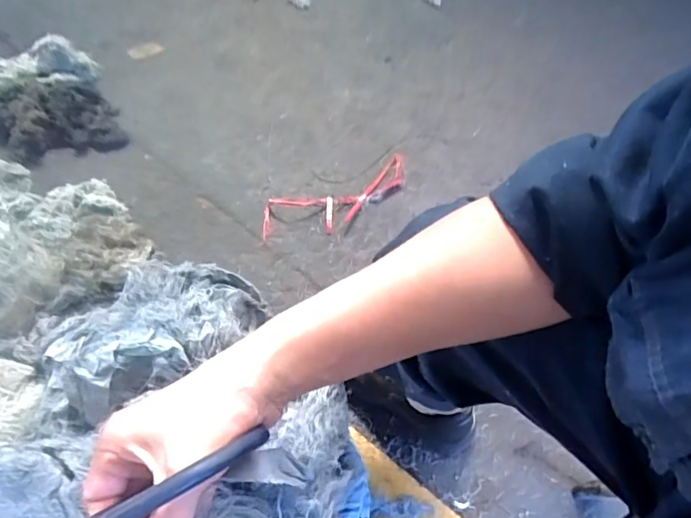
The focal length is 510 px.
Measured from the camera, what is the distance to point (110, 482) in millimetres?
280

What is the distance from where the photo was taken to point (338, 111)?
3.893ft

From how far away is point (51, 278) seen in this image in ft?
2.83

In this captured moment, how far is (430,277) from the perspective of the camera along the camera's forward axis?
0.995 ft

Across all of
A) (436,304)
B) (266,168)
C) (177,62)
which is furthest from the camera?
(177,62)

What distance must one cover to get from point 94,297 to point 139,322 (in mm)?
270

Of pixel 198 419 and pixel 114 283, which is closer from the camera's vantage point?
pixel 198 419

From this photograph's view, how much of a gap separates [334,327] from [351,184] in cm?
79.7

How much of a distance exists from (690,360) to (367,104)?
3.469 feet

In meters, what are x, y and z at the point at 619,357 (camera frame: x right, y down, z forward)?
(0.138, 0.050, 0.259)

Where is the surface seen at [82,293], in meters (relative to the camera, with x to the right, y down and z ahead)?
(-0.448, 0.059, 0.874)

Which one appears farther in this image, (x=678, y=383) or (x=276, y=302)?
(x=276, y=302)

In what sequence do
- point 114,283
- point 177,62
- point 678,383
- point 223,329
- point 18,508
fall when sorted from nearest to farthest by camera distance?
1. point 678,383
2. point 18,508
3. point 223,329
4. point 114,283
5. point 177,62

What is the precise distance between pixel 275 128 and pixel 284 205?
0.24m

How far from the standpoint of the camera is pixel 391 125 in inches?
44.68

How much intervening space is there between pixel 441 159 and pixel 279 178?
0.34 m

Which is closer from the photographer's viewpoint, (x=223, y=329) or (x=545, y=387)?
(x=545, y=387)

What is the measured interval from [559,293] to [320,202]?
0.74 metres

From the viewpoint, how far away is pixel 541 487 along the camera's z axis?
0.74 m

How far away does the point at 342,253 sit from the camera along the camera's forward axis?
37.96 inches

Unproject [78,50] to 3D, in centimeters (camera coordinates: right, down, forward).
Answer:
(-64.7, -50.4, 124.4)

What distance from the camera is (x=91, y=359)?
65.4cm

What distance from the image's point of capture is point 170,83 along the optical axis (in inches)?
50.07
